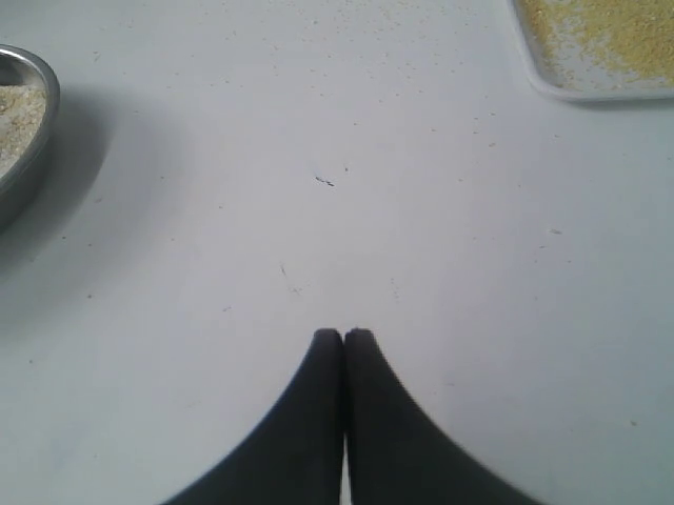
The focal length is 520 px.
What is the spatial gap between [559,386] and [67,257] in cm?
26.4

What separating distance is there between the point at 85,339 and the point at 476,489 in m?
0.25

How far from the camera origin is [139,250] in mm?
296

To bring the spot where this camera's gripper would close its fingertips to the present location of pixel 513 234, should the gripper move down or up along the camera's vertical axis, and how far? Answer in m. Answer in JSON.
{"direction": "up", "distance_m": 0.029}

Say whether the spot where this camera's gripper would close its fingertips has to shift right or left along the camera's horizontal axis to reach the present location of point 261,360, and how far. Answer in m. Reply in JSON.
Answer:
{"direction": "left", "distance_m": 0.037}

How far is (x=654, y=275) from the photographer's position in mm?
256

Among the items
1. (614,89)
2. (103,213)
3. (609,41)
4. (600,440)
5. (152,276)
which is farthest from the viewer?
(609,41)

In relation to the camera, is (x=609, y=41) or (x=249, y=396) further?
(x=609, y=41)

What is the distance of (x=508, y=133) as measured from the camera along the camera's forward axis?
0.33 metres

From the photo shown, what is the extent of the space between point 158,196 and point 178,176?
0.76 inches

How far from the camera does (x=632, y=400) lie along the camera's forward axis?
21.8 centimetres

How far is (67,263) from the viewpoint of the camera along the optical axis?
29.5cm

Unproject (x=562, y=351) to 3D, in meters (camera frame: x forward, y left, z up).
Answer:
(0.234, -0.102, -0.055)

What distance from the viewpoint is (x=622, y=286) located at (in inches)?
9.97

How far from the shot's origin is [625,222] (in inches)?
10.97

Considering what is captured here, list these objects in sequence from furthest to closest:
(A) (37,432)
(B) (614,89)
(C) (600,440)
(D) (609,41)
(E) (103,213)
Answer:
(D) (609,41)
(B) (614,89)
(E) (103,213)
(A) (37,432)
(C) (600,440)

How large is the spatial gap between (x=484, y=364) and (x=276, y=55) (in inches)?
11.72

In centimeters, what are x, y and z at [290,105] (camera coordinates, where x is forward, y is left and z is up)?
(37.4, 3.3, 8.9)

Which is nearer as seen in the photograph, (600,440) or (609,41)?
(600,440)

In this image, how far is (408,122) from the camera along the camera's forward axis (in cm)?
35.0

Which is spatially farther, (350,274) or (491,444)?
(350,274)

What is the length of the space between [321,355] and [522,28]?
1.227 feet

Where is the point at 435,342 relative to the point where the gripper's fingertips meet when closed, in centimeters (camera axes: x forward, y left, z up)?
(12.3, -4.5, -2.1)

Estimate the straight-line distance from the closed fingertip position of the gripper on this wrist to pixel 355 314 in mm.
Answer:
137

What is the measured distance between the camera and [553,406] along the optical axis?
0.22m

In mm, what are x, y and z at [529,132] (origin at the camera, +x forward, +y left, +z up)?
(333, -123, 62)

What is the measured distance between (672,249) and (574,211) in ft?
0.16
